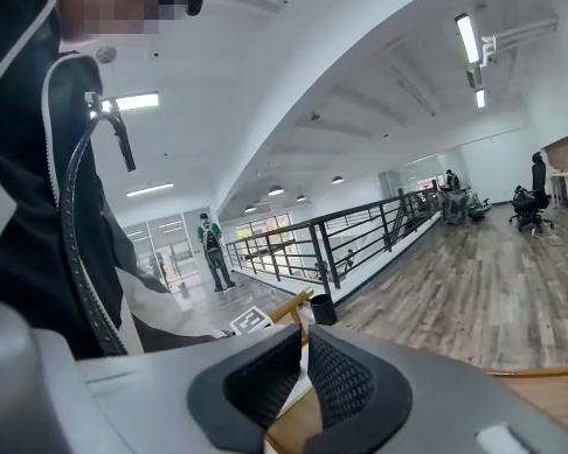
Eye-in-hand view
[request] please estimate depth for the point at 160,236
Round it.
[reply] Depth: 478 cm.
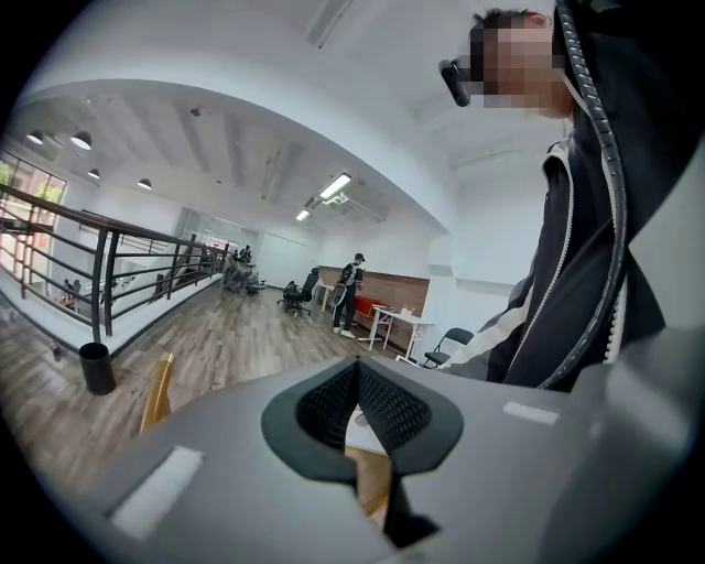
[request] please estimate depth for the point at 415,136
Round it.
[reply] Depth: 169 cm.
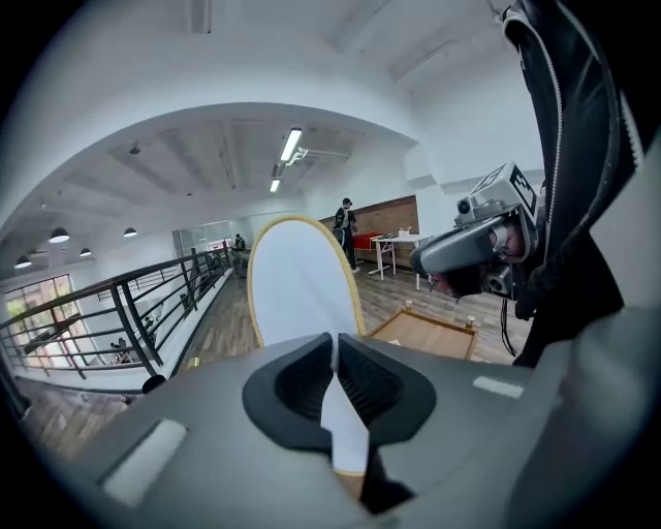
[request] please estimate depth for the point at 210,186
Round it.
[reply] Depth: 461 cm.
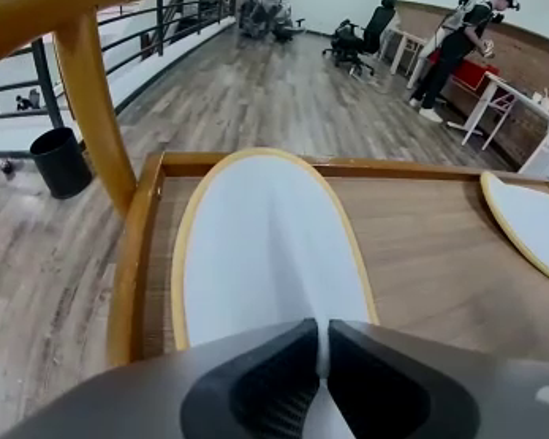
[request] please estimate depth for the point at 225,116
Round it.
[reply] Depth: 159 cm.
